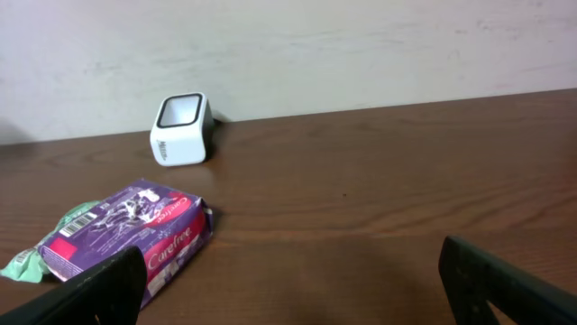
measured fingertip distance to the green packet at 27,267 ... 13.9 inches.
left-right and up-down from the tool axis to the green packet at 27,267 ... Left by 10.7 inches; down by 6.2 inches.
